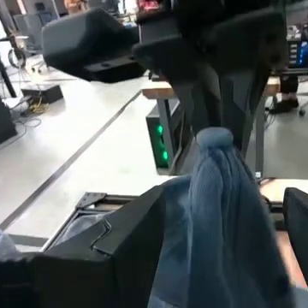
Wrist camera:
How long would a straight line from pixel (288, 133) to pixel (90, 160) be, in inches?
Around 74.7 inches, point to point.
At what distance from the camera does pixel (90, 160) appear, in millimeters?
Its depth is about 2699 millimeters.
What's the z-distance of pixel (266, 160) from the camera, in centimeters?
About 221.7 centimeters from the camera.
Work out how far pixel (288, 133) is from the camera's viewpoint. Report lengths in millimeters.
2503 millimeters from the camera.
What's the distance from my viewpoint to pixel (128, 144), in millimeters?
Estimated at 2856 millimeters.
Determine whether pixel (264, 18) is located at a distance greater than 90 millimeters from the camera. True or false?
true
